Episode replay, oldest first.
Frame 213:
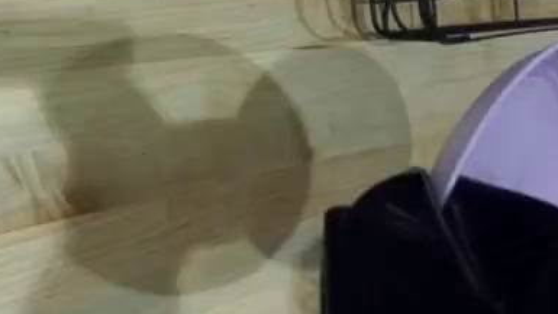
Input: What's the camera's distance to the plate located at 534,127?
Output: 22.5 cm
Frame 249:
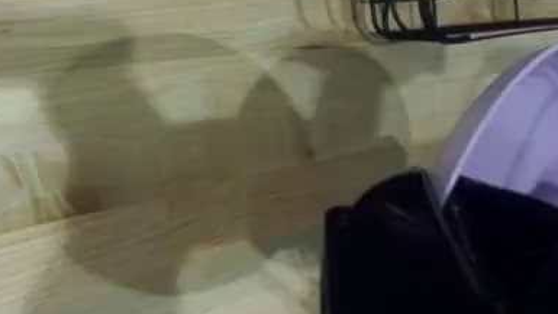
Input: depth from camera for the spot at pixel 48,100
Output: 33.6 cm
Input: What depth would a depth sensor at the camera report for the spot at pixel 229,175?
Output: 39.5 cm
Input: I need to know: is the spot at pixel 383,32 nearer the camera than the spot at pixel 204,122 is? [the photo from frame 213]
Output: no
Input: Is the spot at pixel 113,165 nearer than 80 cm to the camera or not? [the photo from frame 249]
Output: yes
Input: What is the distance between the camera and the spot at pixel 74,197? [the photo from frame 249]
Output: 34.5 cm
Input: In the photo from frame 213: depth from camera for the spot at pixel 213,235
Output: 39.3 cm
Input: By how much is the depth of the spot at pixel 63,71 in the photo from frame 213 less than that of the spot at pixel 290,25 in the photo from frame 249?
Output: 7.3 cm
